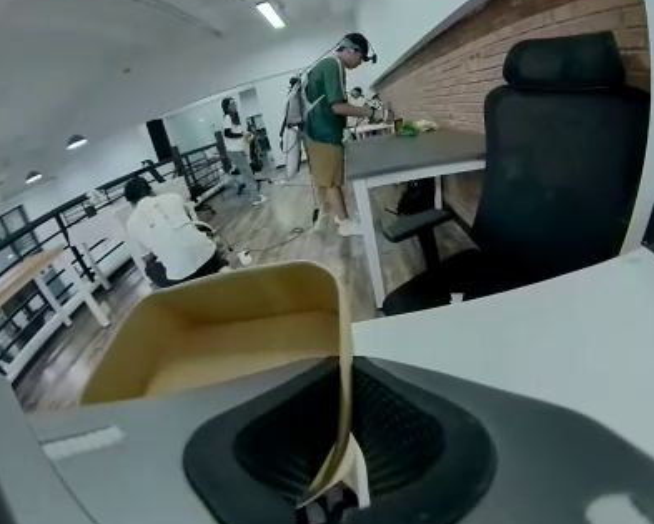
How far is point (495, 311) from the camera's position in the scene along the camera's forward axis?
0.25m

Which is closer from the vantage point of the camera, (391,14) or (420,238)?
(420,238)

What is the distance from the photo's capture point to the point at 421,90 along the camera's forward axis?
190.8 centimetres

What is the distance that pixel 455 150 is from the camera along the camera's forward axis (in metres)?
0.95

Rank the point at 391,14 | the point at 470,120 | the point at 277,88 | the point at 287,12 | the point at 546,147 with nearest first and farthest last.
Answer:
the point at 546,147, the point at 470,120, the point at 391,14, the point at 287,12, the point at 277,88

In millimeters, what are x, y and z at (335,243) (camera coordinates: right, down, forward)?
(68, -151, 2061)

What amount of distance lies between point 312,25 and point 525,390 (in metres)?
6.16

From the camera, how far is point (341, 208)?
6.675ft

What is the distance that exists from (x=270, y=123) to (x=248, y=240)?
13.038ft

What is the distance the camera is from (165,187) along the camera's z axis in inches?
96.02

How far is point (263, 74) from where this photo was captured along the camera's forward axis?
4.50 metres

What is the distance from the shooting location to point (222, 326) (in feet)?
0.55

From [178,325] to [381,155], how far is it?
1186mm

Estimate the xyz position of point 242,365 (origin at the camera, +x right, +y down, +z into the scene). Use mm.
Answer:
(-55, 68, 156)

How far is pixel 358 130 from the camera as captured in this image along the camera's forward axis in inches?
104.47

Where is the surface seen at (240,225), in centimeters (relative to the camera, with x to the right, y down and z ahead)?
(-106.7, -43.7, 297.7)

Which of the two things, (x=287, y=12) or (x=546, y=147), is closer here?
(x=546, y=147)

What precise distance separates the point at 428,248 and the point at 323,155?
124.9cm

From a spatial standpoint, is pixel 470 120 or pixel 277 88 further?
pixel 277 88

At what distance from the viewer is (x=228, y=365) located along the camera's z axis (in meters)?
0.16

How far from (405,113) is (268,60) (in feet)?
12.13

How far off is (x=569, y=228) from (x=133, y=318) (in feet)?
2.78

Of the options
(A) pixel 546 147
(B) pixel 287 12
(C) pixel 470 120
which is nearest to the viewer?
(A) pixel 546 147
